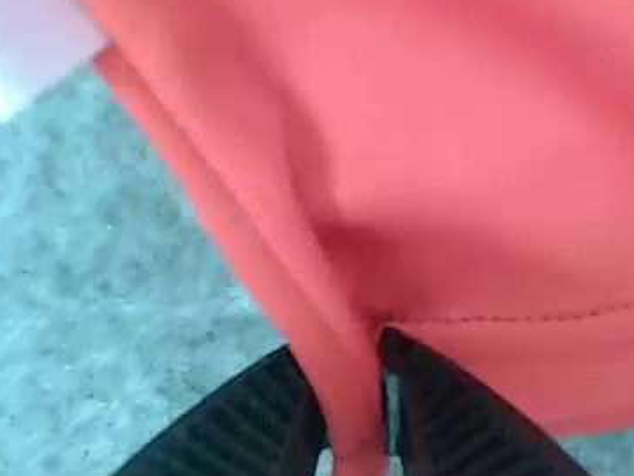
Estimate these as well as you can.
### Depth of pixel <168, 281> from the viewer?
Roughly 4.8 inches.

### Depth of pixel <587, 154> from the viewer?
Roughly 3.9 inches.

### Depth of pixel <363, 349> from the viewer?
Roughly 4.6 inches.

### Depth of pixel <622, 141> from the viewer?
Roughly 3.9 inches.

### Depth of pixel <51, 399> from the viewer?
Roughly 5.3 inches.

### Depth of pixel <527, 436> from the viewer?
Roughly 3.9 inches.

